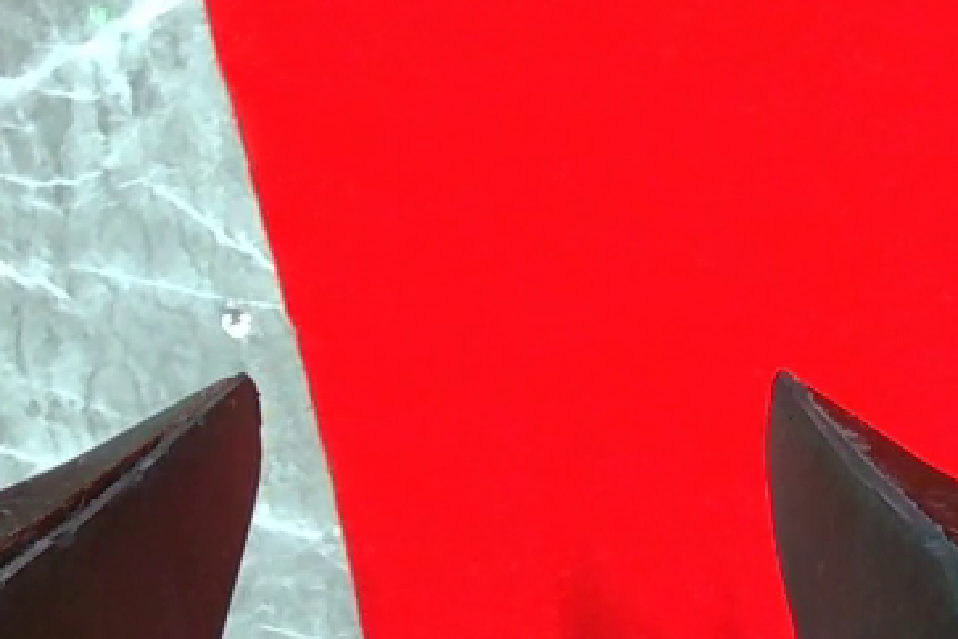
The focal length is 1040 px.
Need the left-right offset of the red cloth located at 708,19 wrt the fingertips.
[A] 44 millimeters right [B] 44 millimeters left
A
Determine if the end effector, advanced 200 millimeters along its pointing direction, would still be short of the red cloth located at 708,19.
[A] Yes [B] No
B
